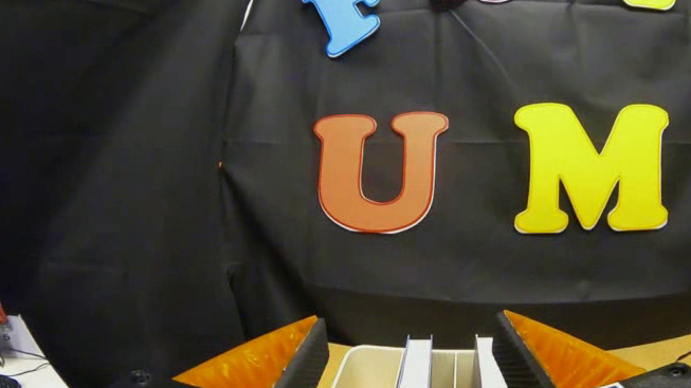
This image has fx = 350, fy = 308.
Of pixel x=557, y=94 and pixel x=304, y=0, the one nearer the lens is pixel x=557, y=94.
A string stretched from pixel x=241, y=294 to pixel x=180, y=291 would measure 17.3 cm.
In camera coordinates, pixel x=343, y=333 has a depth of 74.4 cm.
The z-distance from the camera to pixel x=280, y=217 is 78.9 cm.
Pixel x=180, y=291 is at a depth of 71.2 cm.
